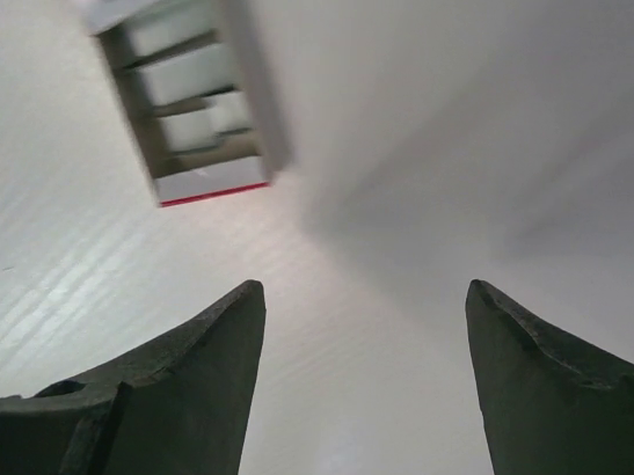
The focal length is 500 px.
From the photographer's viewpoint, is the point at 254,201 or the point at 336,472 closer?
the point at 254,201

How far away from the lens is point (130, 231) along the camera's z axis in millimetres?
186

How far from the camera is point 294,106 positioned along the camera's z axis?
153 mm

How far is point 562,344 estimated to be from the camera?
9.0 centimetres

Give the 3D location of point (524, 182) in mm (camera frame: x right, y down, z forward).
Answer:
(63, -17, 146)

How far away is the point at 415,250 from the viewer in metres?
0.164

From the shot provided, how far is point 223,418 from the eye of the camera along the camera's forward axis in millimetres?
108

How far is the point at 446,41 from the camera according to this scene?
13.5cm

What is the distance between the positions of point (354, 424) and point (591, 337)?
0.098 metres

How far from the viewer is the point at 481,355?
0.125 m

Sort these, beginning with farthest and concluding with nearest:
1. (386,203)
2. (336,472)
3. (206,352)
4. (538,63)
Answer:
(336,472), (386,203), (538,63), (206,352)

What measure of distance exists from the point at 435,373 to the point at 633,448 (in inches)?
5.20

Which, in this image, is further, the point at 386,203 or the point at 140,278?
the point at 140,278

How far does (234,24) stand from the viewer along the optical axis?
14.7 centimetres

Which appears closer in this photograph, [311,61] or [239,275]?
[311,61]

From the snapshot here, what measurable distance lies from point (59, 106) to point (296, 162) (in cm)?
8.0

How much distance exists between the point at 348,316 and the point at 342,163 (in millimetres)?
57

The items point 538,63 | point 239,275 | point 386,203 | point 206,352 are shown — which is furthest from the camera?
point 239,275

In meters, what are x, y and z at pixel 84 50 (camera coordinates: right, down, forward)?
(-0.072, -0.058, 0.162)

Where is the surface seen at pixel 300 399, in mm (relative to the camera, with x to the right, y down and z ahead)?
(-6, 65, 202)

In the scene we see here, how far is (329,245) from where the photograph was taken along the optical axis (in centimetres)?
17.0

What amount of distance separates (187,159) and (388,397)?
0.378 ft

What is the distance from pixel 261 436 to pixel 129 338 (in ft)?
0.223
